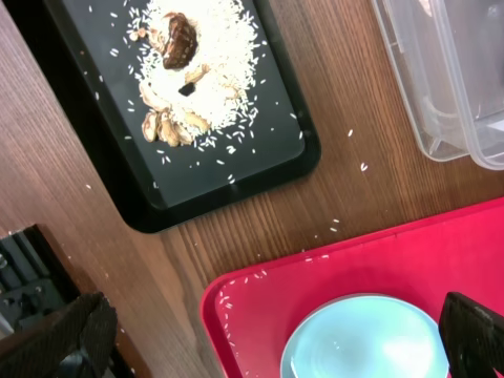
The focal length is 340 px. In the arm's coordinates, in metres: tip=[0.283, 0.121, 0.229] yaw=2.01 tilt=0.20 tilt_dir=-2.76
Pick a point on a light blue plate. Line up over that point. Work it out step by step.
Light blue plate: at (366, 337)
Going straight down, the gripper lands at: (274, 161)
Error right in the picture ≈ 0.104 m
Error up in the picture ≈ -0.193 m
Picture right, in the arm's axes = (cos(yaw), sin(yaw)) = (cos(2.01), sin(2.01)) = (-0.425, 0.905)
Picture up, in the arm's axes = (-sin(yaw), cos(yaw)) = (-0.905, -0.425)
Move = error right · picture right + error up · picture up = 0.104 · (-0.425, 0.905) + (-0.193) · (-0.905, -0.425) = (0.130, 0.176) m
Target = tip + move = (0.283, 0.121) + (0.130, 0.176) = (0.413, 0.297) m
Length of the move = √(0.130² + 0.176²) = 0.219 m
Lined up to begin with (within 0.02 m)? 0.219 ≥ 0.02, so no
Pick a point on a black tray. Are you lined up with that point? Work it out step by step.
Black tray: at (191, 190)
Going straight down, the gripper lands at: (274, 161)
Error right in the picture ≈ -0.082 m
Error up in the picture ≈ -0.030 m
Picture right, in the arm's axes = (cos(yaw), sin(yaw)) = (cos(2.01), sin(2.01)) = (-0.425, 0.905)
Picture up, in the arm's axes = (-sin(yaw), cos(yaw)) = (-0.905, -0.425)
Move = error right · picture right + error up · picture up = -0.082 · (-0.425, 0.905) + (-0.030) · (-0.905, -0.425) = (0.062, -0.061) m
Target = tip + move = (0.283, 0.121) + (0.062, -0.061) = (0.345, 0.060) m
Length of the move = √(0.062² + (-0.061)²) = 0.087 m
Lined up (within 0.02 m)? 0.087 ≥ 0.02, so no
